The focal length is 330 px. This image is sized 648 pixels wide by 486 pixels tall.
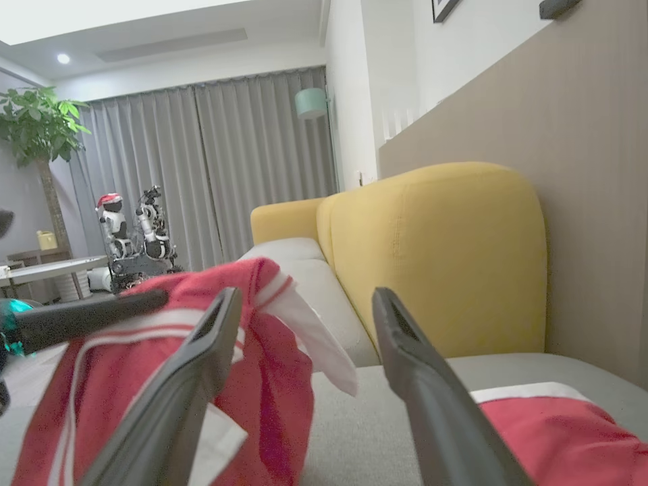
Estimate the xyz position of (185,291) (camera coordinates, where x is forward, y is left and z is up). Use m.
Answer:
(0.214, 0.092, -0.032)

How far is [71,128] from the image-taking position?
2.957m

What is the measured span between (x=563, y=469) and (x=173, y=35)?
3975 mm

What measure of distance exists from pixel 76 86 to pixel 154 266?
2293 mm

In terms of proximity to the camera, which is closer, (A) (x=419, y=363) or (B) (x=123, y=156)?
(A) (x=419, y=363)

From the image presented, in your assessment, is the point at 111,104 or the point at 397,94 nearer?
the point at 397,94

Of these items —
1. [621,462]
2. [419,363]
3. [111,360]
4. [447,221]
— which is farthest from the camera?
[447,221]

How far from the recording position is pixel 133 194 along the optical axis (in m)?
3.666

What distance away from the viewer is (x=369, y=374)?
0.485 metres

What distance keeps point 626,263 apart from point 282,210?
8.586 feet

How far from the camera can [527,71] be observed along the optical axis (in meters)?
0.674

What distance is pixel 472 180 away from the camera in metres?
0.622

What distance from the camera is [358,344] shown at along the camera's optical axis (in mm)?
715

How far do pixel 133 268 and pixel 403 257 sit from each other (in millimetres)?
2990

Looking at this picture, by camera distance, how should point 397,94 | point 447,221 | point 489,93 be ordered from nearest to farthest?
point 447,221
point 489,93
point 397,94

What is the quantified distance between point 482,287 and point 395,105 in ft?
5.021

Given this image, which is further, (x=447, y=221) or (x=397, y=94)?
(x=397, y=94)

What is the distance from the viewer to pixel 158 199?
9.727ft

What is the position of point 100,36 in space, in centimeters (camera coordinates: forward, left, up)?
(296.5, 202.4, 187.2)

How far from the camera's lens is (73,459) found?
156mm

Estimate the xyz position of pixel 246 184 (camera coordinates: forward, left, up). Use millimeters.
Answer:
(3768, 874, 656)

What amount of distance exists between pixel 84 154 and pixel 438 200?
4.235 meters

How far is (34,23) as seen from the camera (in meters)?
2.489
